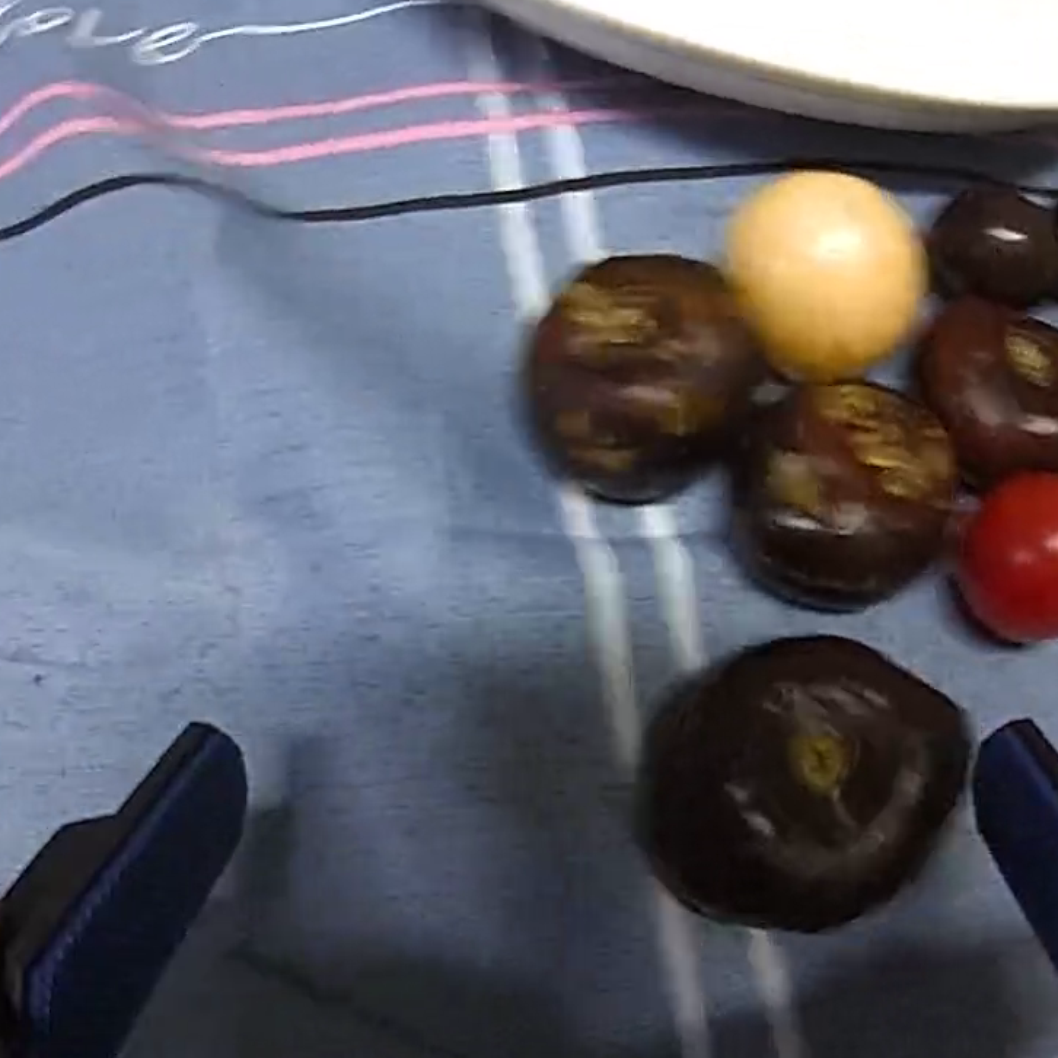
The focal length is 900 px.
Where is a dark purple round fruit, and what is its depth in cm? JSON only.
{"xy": [644, 365], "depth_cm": 14.1}
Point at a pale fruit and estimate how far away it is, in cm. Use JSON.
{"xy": [822, 260], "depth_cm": 15.0}
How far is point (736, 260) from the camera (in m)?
0.156
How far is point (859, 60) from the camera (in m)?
0.207
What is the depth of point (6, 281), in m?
0.157
